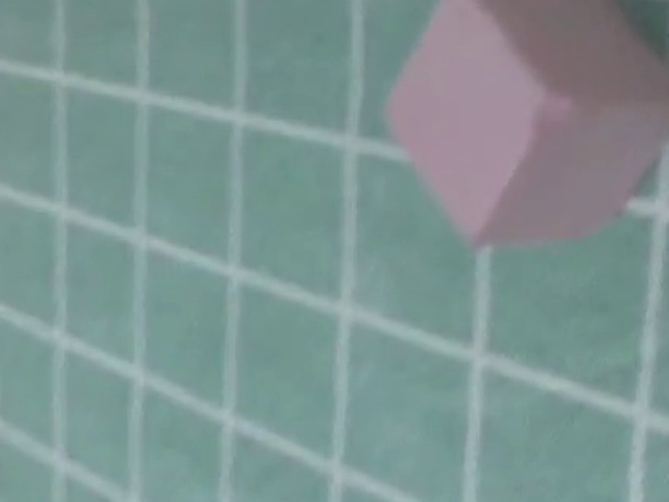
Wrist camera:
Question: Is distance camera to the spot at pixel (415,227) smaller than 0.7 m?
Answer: Yes

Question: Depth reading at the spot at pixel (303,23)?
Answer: ~0.358 m

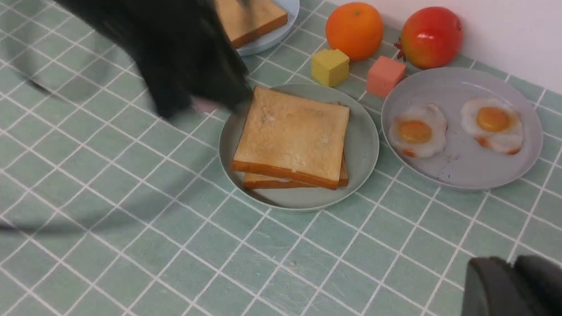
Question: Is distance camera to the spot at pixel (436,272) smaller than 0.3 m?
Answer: No

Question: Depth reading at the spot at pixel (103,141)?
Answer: ~0.623 m

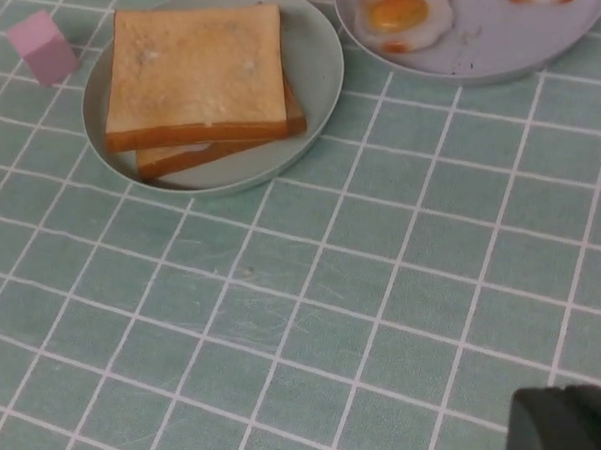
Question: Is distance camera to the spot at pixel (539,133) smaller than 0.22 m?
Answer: No

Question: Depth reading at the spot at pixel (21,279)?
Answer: ~0.487 m

